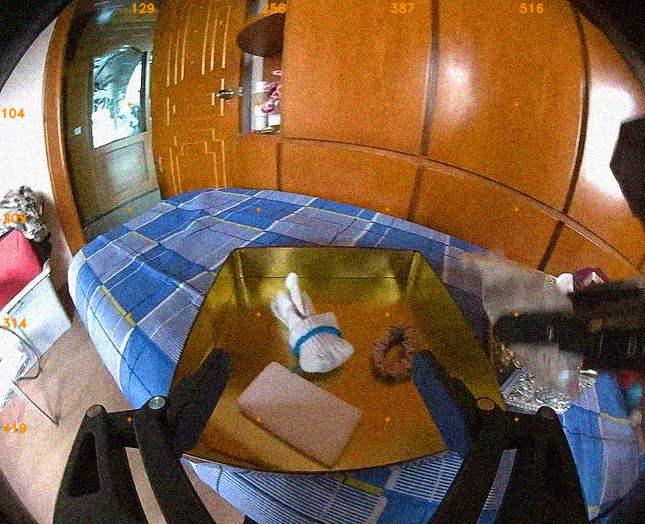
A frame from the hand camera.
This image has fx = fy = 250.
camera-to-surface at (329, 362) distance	22cm.
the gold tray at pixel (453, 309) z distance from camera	25cm.
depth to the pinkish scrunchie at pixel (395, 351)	26cm.
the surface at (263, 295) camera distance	33cm.
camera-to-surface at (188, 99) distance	103cm.
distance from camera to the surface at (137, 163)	236cm.
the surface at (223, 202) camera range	62cm.
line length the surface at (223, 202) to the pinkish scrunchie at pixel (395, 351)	59cm.
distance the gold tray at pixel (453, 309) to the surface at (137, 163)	372cm.
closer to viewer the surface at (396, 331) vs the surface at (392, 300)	The surface at (396, 331).
